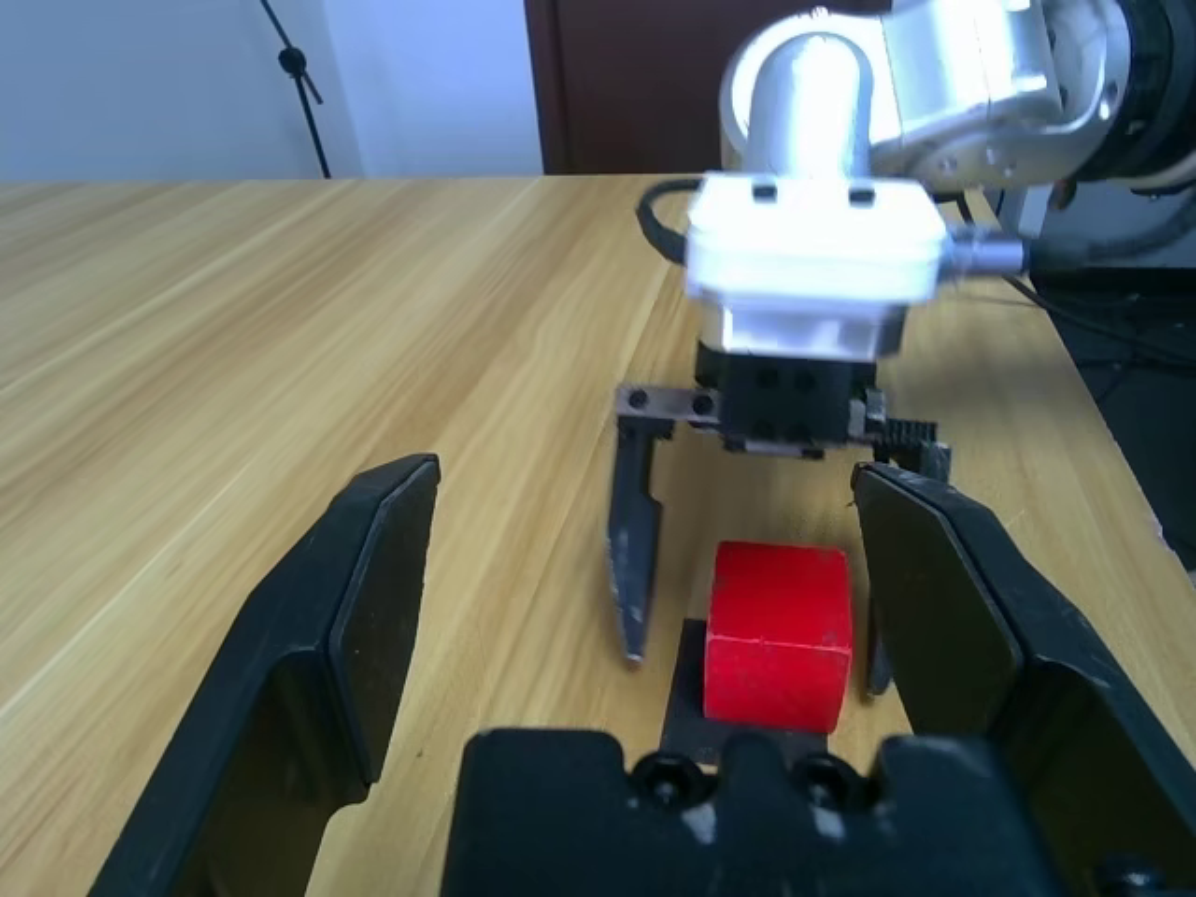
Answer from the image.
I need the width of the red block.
3.9 centimeters
